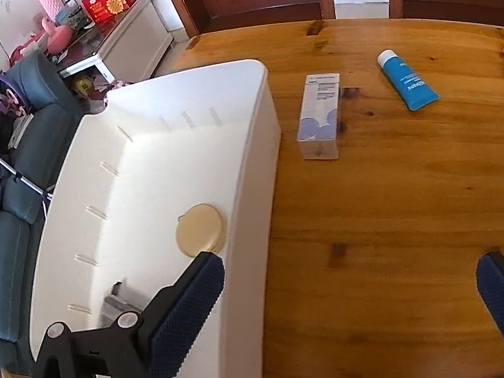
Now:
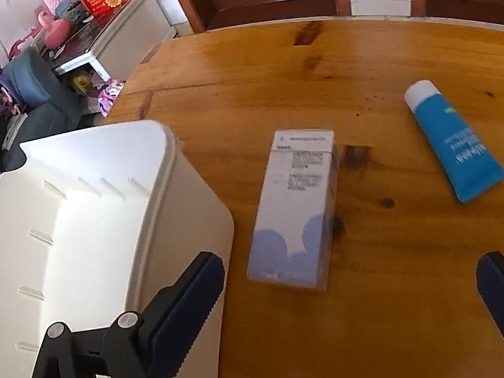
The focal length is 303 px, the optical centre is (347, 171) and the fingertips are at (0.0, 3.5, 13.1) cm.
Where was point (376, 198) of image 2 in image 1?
[363, 111]
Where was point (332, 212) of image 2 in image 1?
[339, 118]
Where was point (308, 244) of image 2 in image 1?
[330, 121]
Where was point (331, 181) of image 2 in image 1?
[339, 97]
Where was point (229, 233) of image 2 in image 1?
[279, 132]
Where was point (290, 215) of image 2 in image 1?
[319, 110]
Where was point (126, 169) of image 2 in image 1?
[212, 99]
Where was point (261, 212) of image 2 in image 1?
[303, 109]
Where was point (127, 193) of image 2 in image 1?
[199, 124]
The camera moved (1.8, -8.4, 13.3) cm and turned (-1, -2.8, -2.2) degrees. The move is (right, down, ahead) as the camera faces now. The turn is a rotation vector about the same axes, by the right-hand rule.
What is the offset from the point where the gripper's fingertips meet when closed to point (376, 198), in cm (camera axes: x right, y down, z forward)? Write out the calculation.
Match in image 1: (363, 111)
Lens distortion: small
With the camera's turn undone = (363, 111) rotated by (1, 2.8, 2.2) degrees = (380, 106)
Shift in y = 106 - 198 = -92 px
Pixels from centre = 106 - 171 = -65 px
Depth = (focal length · move down - pixels from centre · move ahead) / shift = (303 · (-8.4) - (-65) · 13.3) / (-92) = (-2545.2 - (-864.5)) / (-92) = -1680.7 / (-92) = 18.3 cm
Right of the camera = (x - centre x) · depth / focal length = (376 - 347) · 18.3 / 303 = 1.8 cm
Down from the camera = (y - centre y) · depth / focal length = (198 - 171) · 18.3 / 303 = 1.6 cm
From the fingertips = (right, down, depth) - fingertips = (1.8, 1.6, 18.3) - (0.0, 3.5, 13.1) = (1.8, -1.9, 5.2) cm
Between the fingers? no
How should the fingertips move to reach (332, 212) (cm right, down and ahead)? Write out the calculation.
Match in image 1: (339, 118)
Lens distortion: small
With the camera's turn undone = (339, 118) rotated by (1, 2.8, 2.2) degrees = (356, 113)
Shift in y = 113 - 212 = -99 px
Pixels from centre = 113 - 171 = -58 px
Depth = (focal length · move down - pixels from centre · move ahead) / shift = (303 · (-8.4) - (-58) · 13.3) / (-99) = (-2545.2 - (-771.4)) / (-99) = -1773.8 / (-99) = 17.9 cm
Right of the camera = (x - centre x) · depth / focal length = (332 - 347) · 17.9 / 303 = -0.9 cm
Down from the camera = (y - centre y) · depth / focal length = (212 - 171) · 17.9 / 303 = 2.4 cm
From the fingertips = (right, down, depth) - fingertips = (-0.9, 2.4, 17.9) - (0.0, 3.5, 13.1) = (-0.9, -1.1, 4.8) cm
Between the fingers? no
